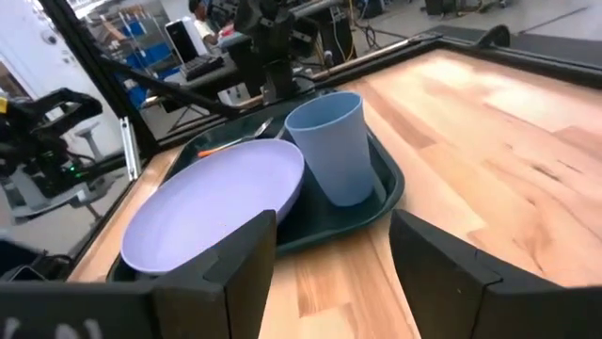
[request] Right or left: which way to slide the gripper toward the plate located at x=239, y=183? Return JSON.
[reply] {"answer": "left"}
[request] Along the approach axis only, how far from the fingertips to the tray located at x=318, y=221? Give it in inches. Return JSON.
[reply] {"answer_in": 8.0}
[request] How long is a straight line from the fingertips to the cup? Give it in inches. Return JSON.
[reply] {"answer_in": 7.1}
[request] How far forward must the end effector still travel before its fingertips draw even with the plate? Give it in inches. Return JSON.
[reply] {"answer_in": 13.0}
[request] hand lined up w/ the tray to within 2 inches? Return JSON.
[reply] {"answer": false}
